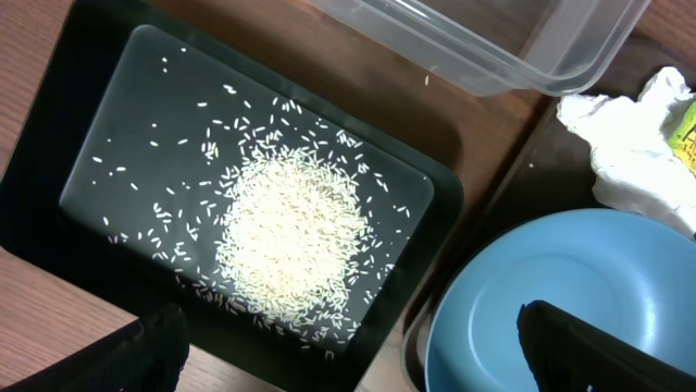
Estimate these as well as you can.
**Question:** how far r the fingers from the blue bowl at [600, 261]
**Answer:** 24.7 centimetres.

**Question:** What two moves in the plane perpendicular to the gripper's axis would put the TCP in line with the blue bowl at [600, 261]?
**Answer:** Right 18.5 centimetres, down 8.4 centimetres.

